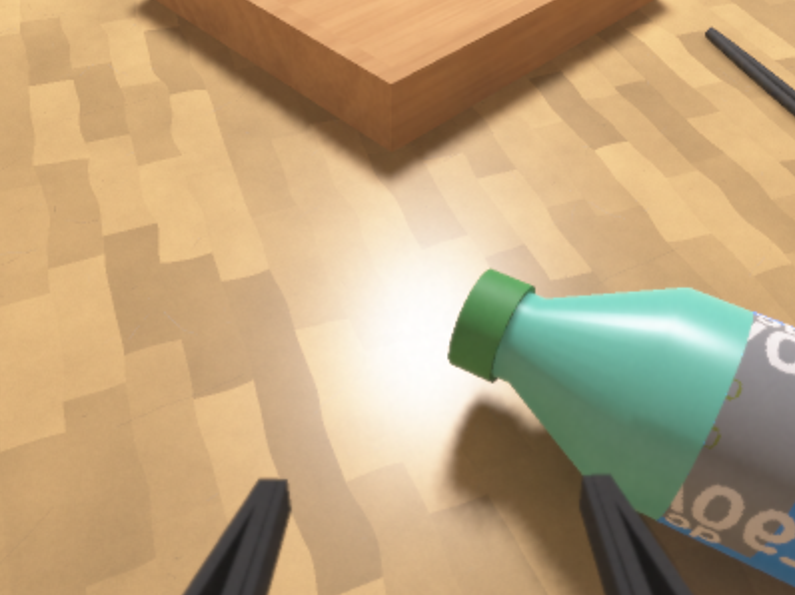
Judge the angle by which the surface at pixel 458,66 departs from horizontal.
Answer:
90°
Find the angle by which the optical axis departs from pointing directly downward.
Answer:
42°
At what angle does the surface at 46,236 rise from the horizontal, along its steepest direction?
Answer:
0°
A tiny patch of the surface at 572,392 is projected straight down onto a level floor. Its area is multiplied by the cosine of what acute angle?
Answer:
62°
